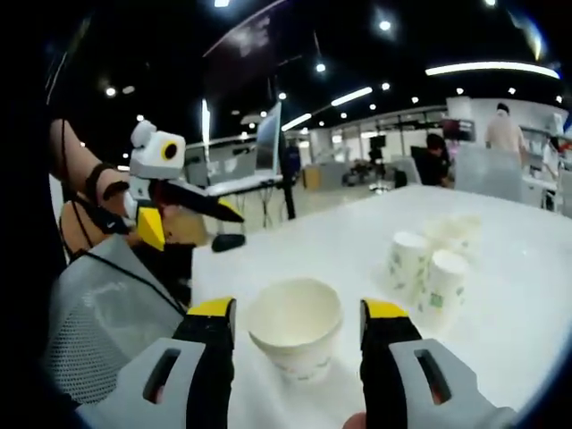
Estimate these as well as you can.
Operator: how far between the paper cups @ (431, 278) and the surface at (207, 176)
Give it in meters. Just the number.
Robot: 5.974
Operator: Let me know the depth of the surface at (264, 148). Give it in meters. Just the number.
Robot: 0.710
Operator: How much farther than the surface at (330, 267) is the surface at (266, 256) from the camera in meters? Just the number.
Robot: 0.079
